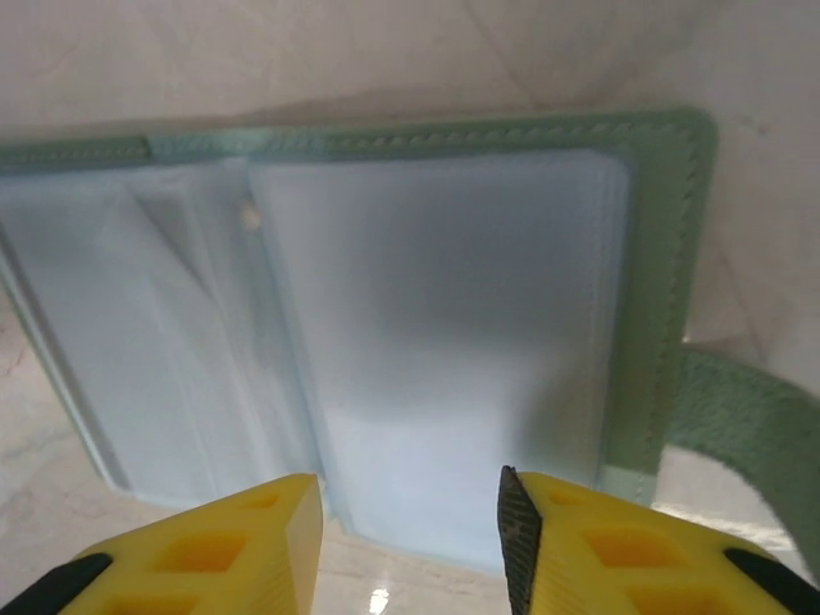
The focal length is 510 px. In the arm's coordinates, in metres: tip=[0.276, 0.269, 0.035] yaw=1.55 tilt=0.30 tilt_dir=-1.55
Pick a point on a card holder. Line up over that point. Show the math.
Card holder: pixel (436, 333)
Going straight down, the gripper lands at: (433, 442)
Offset right in the picture ≈ 0.000 m
Offset up in the picture ≈ 0.027 m
Picture right, in the arm's axes = (cos(yaw), sin(yaw)) = (cos(1.55), sin(1.55)) = (0.021, 1.000)
Picture up, in the arm's axes = (-sin(yaw), cos(yaw)) = (-1.000, 0.021)
Move = offset right · picture right + offset up · picture up = 0.000 · (0.021, 1.000) + 0.027 · (-1.000, 0.021) = (-0.027, 0.001) m
Goal = tip + move = (0.276, 0.269) + (-0.027, 0.001) = (0.249, 0.270) m
Length of the move = √((-0.027)² + 0.001²) = 0.027 m
Lined up before moving (within 0.02 m)? 0.027 ≥ 0.02, so no
